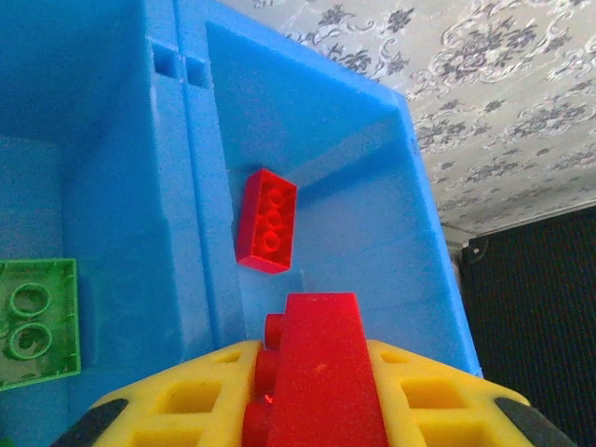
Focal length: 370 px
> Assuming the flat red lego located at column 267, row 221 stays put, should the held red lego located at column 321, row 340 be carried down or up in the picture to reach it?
up
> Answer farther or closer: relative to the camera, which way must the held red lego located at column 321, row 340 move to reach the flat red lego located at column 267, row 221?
farther
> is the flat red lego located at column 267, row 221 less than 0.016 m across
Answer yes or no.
no
